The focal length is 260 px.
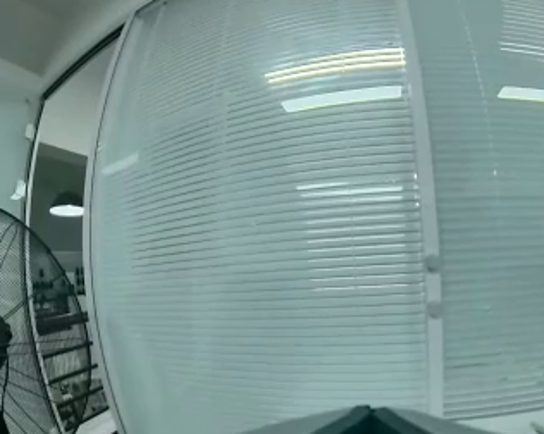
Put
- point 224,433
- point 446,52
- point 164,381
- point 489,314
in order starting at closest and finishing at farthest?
1. point 489,314
2. point 446,52
3. point 224,433
4. point 164,381

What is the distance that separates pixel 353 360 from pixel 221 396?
390mm

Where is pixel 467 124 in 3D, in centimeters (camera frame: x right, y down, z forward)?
(41.2, -23.7, 47.7)

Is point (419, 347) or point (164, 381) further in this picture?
point (164, 381)

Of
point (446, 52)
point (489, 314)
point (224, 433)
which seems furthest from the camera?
point (224, 433)

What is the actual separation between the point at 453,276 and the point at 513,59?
60.0cm

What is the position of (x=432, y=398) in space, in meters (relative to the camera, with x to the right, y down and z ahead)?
(0.316, 0.384, 0.385)

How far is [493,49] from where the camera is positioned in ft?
1.569

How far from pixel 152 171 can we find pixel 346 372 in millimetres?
792

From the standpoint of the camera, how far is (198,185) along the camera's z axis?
755mm

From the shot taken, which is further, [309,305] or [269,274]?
[269,274]

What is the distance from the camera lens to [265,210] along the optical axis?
652 mm

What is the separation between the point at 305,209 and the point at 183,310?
1.423 feet

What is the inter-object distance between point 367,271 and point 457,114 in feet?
1.385

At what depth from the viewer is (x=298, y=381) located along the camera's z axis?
1.785ft

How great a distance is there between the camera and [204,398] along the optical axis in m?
0.653

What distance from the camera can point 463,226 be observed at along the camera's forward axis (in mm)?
442

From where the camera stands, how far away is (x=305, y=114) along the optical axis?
655 mm

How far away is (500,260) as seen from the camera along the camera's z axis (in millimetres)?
392

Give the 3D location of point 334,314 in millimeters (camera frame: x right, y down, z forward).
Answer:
(129, 212, 534)

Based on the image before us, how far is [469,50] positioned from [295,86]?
0.455m

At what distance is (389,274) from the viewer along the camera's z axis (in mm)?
496

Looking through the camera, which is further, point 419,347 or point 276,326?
point 276,326
